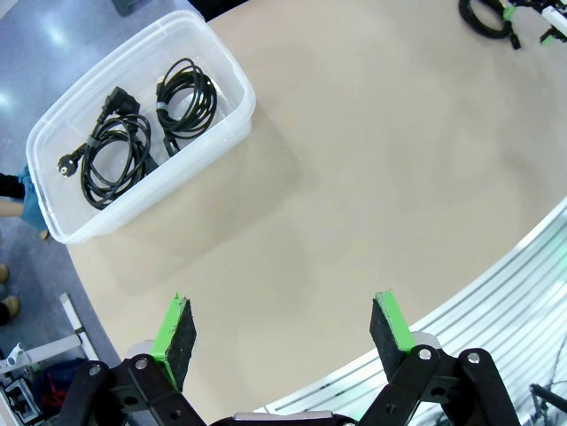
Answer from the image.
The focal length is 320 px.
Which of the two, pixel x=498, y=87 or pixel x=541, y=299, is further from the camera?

Pixel x=541, y=299.

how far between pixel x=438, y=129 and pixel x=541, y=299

Approx. 47.7 centimetres.

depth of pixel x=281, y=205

Approx. 45.3 centimetres.

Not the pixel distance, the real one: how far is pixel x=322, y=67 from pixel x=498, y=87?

Approx. 31.5 centimetres.

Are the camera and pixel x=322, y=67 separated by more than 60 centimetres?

Nope.

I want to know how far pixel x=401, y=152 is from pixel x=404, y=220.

Approx. 10.0 centimetres.

